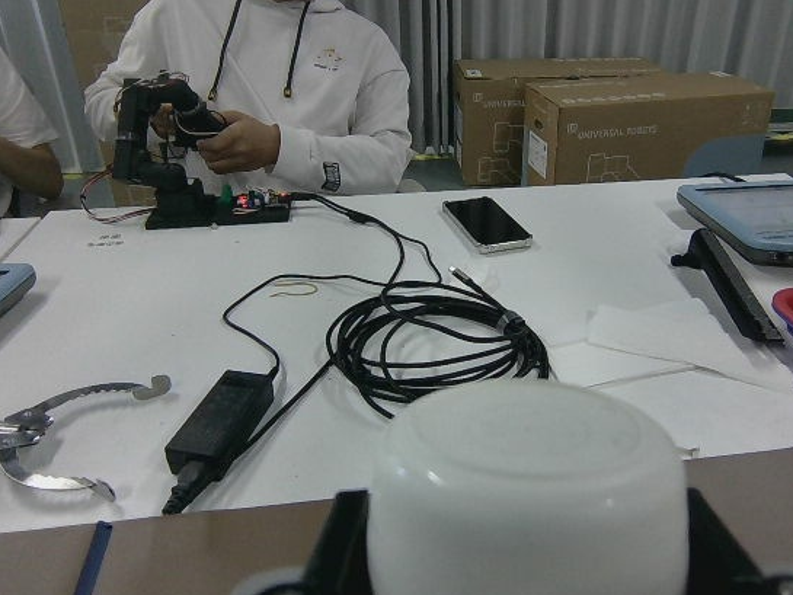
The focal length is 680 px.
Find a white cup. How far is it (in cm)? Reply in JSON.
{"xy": [528, 496], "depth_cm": 10.5}
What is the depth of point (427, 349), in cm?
70.0
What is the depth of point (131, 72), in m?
1.277
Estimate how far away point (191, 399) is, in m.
0.633
